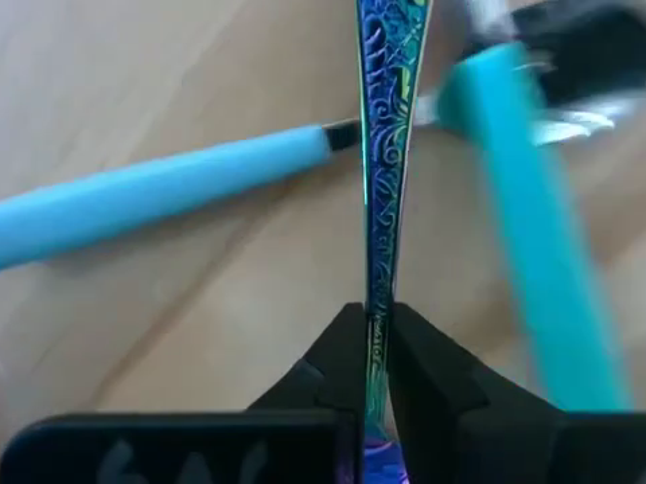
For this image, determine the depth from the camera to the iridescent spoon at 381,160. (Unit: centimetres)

Roughly 8.5cm.

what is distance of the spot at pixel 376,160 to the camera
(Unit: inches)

Roughly 3.3in.

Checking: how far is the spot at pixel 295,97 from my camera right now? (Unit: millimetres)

Roughly 104mm.

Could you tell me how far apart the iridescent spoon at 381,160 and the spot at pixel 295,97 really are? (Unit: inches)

Roughly 1.3in.

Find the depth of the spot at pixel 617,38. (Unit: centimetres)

Roughly 9.5cm.

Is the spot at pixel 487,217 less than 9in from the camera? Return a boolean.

True

